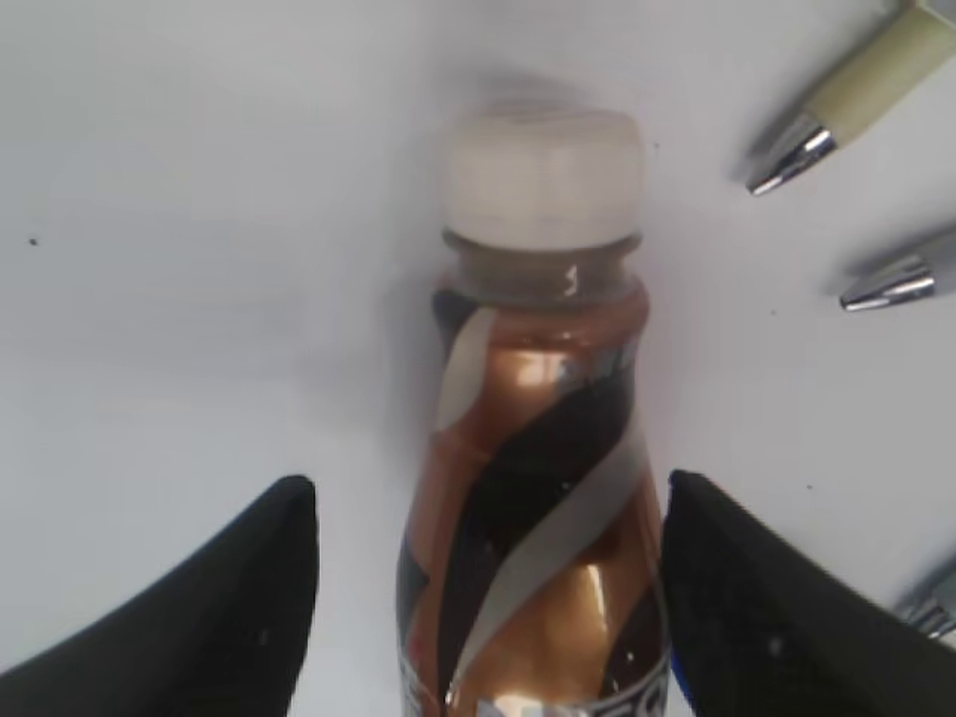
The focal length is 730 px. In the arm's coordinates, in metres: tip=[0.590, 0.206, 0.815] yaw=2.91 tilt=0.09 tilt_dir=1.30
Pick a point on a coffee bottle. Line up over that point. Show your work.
Coffee bottle: pixel (531, 493)
Going straight down, the gripper lands at: (493, 510)
Error right in the picture ≈ 0.005 m
Error up in the picture ≈ 0.003 m
Picture right, in the arm's axes = (cos(yaw), sin(yaw)) = (cos(2.91), sin(2.91)) = (-0.973, 0.230)
Picture up, in the arm's axes = (-sin(yaw), cos(yaw)) = (-0.230, -0.973)
Move = error right × picture right + error up × picture up = 0.005 × (-0.973, 0.230) + 0.003 × (-0.230, -0.973) = (-0.006, -0.002) m
Goal = tip + move = (0.590, 0.206) + (-0.006, -0.002) = (0.584, 0.204) m
Distance to move = √((-0.006)² + (-0.002)²) = 0.006 m
Lined up before the move (within 0.02 m)? 0.006 < 0.02, so yes
